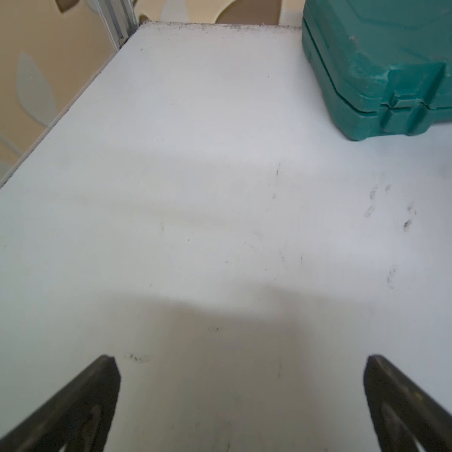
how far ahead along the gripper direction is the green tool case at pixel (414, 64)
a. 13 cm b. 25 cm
a

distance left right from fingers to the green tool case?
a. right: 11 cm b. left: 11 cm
a

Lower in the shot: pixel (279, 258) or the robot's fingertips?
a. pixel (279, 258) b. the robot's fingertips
b

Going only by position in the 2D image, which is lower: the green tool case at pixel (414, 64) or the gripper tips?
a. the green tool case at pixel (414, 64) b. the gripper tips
b

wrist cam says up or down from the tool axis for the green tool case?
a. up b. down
a

